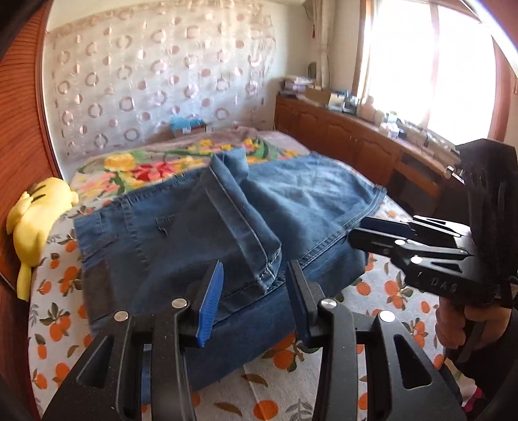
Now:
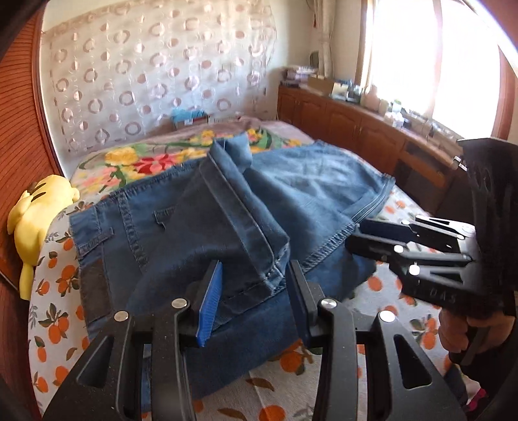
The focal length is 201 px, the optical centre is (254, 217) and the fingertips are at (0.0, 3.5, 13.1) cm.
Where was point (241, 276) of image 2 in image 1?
[238, 277]
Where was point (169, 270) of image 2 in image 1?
[171, 272]
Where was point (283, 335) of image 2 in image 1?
[275, 331]
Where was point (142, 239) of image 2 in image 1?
[145, 244]
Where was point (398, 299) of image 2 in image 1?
[386, 303]
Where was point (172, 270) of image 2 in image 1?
[173, 272]
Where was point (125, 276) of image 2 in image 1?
[128, 279]
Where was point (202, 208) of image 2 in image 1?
[202, 216]
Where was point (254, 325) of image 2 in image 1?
[249, 322]
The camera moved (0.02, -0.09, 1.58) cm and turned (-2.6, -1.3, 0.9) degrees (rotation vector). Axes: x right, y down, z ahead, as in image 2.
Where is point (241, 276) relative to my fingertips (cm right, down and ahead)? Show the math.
Same point in image 1: (238, 277)
Lens distortion: small
With the camera's turn undone = (238, 277) rotated by (2.6, 1.3, -0.9) degrees = (244, 267)
Shift in y = 267 - 276 = -9 px, too small to triangulate
Depth by eye ~ 12.3 cm
Right of the camera = (x - centre x) * depth / focal length = (241 - 254) * 12.3 / 201 = -0.8 cm
Down from the camera = (y - centre y) * depth / focal length = (276 - 217) * 12.3 / 201 = 3.6 cm
Offset = (right, down, depth) - fingertips = (-0.8, 3.6, 12.3) - (0.0, 3.5, 13.1) = (-0.8, 0.1, -0.8) cm
Between the fingers? yes
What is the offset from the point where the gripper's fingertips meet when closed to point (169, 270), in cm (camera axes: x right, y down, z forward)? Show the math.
Same point in image 1: (171, 272)
Lens distortion: small
With the camera's turn undone = (171, 272) rotated by (2.6, 1.3, -0.9) degrees = (178, 263)
Shift in x = 178 - 169 = 9 px, too small to triangulate
Depth by eye ~ 13.0 cm
Right of the camera ~ -6.0 cm
Down from the camera ~ 3.8 cm
Offset = (right, down, depth) - fingertips = (-6.0, 3.8, 13.0) - (0.0, 3.5, 13.1) = (-6.0, 0.3, -0.1) cm
Between the fingers? no
